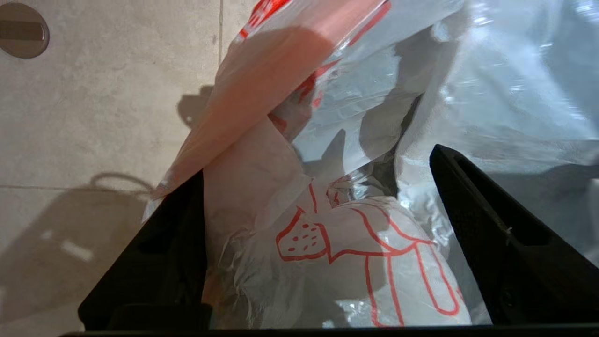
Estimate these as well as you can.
Prompt: Tell me the distance from the viewpoint to the surface at (x=151, y=96). I need it in cm.
Response: 38.4 centimeters

Prompt: quick q: the surface at (x=76, y=223) under 20 centimeters from the cam? (yes/no)
Response: No

Prompt: What depth would a depth sensor at the camera report for the surface at (x=83, y=189)? I need it in cm.
Response: 39.1 centimeters

Prompt: Say whether the surface at (x=23, y=144) is located less than 61 centimeters from the camera that shot this. (yes/no)
Response: Yes

Prompt: camera to the surface at (x=75, y=179) distance pls
I need it in cm.
Response: 38.9 centimeters

Prompt: Depth estimate for the surface at (x=137, y=164), please. I need it in cm.
Response: 39.5 centimeters

Prompt: is the surface at (x=41, y=70) closer than 17 centimeters to the camera
(yes/no)
Response: No

